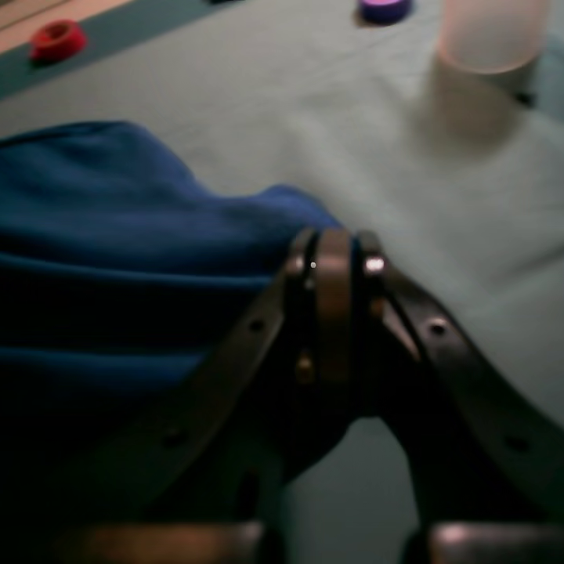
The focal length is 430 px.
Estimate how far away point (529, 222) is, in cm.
25.4
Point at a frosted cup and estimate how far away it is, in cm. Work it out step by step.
Position in the image: (490, 44)
Edge pixels: (439, 36), (544, 36)
Apparent size = 544 − 439 = 105 px
True size ≈ 7.7 cm
Distance from the camera = focal length × true size ÷ apparent size = 430 × 7.7 ÷ 105 = 31.5 cm
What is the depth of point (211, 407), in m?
0.064
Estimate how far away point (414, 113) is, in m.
0.317
